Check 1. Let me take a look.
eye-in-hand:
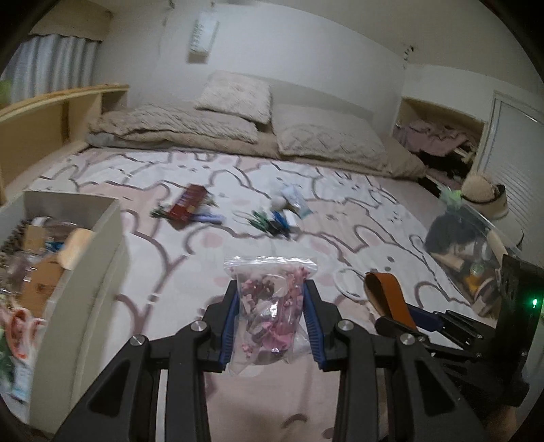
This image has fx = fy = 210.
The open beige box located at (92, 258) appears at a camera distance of 169 mm.
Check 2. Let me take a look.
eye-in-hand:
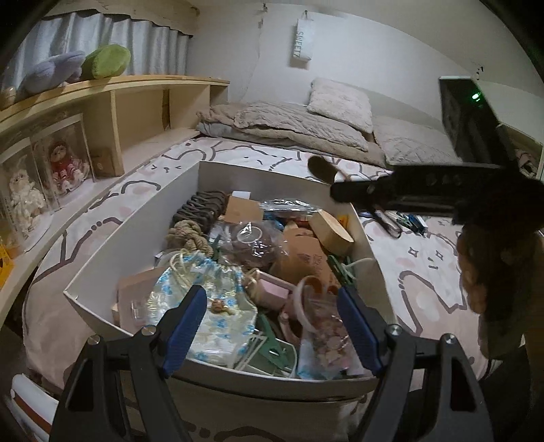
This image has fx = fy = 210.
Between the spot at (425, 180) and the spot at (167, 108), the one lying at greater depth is the spot at (167, 108).
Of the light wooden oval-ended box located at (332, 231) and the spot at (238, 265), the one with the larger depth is the light wooden oval-ended box located at (332, 231).
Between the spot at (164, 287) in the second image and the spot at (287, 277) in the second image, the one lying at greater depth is the spot at (287, 277) in the second image.
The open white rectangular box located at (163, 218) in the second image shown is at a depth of 257 mm.
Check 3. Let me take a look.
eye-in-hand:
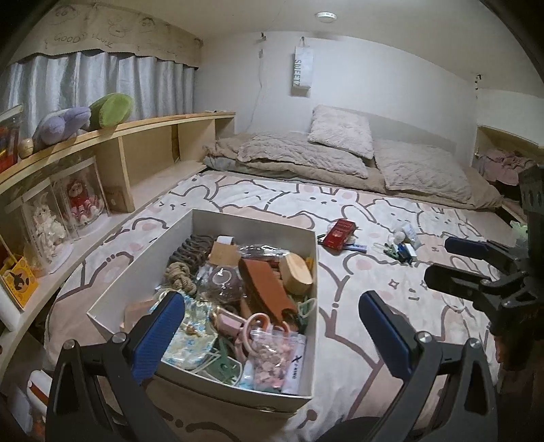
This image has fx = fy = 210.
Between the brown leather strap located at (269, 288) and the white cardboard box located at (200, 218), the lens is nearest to the brown leather strap.
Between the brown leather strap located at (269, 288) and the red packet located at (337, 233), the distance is 327 mm.
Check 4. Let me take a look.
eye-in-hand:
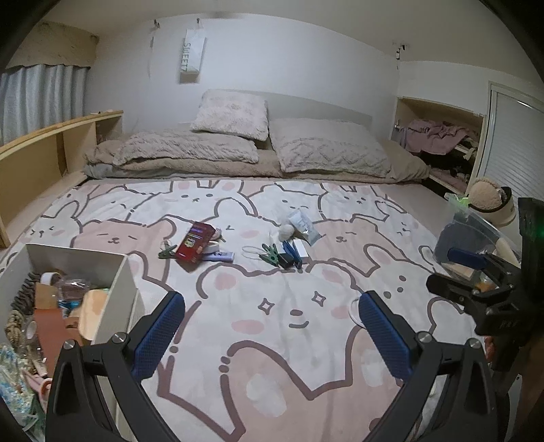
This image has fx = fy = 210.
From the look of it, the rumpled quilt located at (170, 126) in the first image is 739 mm from the camera.
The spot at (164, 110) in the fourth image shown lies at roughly 988 mm from the camera.
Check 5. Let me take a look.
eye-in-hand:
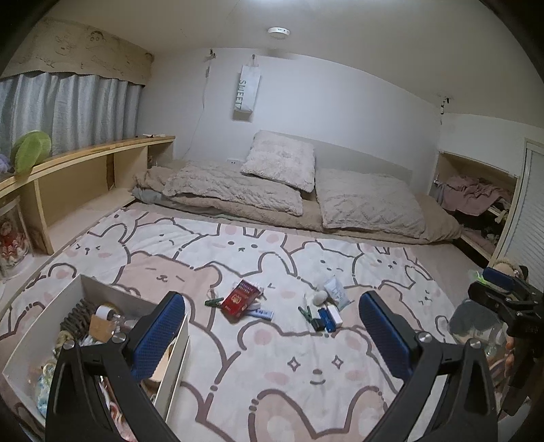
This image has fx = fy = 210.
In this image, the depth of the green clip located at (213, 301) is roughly 482 mm.
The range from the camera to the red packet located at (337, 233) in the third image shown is 537 mm.
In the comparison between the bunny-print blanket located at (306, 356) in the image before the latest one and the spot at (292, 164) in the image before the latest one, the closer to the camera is the bunny-print blanket located at (306, 356) in the image before the latest one.
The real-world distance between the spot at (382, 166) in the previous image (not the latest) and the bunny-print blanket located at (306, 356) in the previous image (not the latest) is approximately 1087 mm.
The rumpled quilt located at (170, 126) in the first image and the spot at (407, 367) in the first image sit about 979 mm from each other.
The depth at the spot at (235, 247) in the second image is 230 mm.
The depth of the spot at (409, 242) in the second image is 418 mm.
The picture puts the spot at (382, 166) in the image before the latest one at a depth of 1000 mm.
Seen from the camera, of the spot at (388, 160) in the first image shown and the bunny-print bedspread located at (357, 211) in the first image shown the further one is the spot at (388, 160) in the first image shown.
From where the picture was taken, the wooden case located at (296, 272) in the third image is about 313 mm away.
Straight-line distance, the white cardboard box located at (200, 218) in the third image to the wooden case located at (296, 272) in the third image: 234 mm.
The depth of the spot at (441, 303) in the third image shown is 343 mm.
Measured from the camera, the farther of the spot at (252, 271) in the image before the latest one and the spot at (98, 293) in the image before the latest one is the spot at (252, 271) in the image before the latest one.
